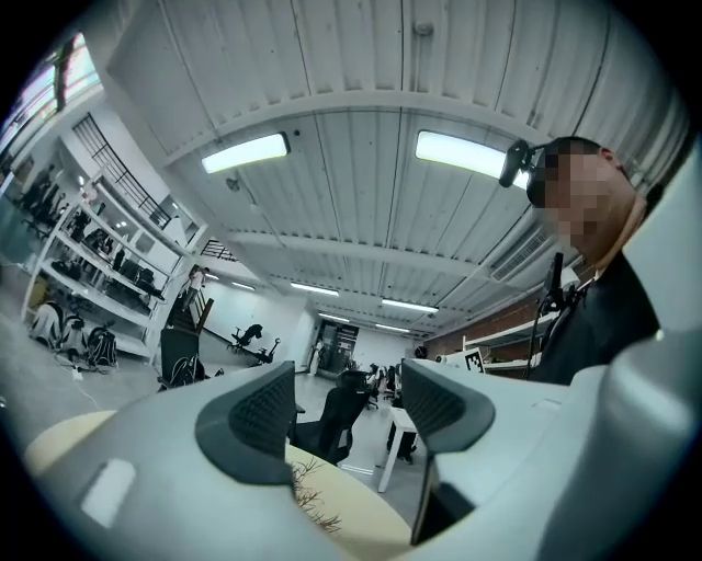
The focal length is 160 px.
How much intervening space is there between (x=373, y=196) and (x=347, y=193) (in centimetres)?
31.1

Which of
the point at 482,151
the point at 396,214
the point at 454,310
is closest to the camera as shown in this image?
the point at 482,151

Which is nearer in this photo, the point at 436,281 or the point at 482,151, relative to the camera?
the point at 482,151

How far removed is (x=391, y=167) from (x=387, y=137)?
292 millimetres

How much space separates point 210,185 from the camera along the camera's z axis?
198.7 cm

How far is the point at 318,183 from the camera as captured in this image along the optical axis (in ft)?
5.761

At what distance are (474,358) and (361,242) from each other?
2.398m

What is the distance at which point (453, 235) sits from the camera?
1.915 metres

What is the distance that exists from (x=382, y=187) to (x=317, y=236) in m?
1.400

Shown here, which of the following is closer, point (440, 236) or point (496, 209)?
point (496, 209)

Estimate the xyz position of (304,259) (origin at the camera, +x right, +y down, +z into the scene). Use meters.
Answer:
(-1.008, -0.440, 3.489)

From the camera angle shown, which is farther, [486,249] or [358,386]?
[486,249]

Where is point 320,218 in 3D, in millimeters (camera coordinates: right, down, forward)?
(-435, -883, 2290)

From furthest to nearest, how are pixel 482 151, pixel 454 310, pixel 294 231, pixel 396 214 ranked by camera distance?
pixel 454 310
pixel 294 231
pixel 396 214
pixel 482 151

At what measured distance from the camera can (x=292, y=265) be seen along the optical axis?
12.877 feet

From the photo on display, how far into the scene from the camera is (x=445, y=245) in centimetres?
213.0

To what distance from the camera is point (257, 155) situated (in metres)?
1.137

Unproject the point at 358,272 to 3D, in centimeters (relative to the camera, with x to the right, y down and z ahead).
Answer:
(15.0, -14.9, 343.6)

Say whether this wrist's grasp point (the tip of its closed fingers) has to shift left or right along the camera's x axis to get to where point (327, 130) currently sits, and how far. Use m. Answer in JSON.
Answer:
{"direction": "left", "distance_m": 0.221}

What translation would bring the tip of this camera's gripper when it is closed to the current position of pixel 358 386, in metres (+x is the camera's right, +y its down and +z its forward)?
(0.050, 0.809, 1.084)

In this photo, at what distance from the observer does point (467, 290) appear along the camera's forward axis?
2.993 meters

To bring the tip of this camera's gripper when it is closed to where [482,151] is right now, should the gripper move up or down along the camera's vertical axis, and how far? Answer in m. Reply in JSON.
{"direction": "up", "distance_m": 0.899}

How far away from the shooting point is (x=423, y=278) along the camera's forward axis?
3.046 metres

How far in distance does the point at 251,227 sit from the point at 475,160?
3.436 metres

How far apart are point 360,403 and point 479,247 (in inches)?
93.84

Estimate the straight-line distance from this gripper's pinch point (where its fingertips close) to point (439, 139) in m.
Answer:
1.305

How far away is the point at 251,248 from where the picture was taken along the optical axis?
11.827ft
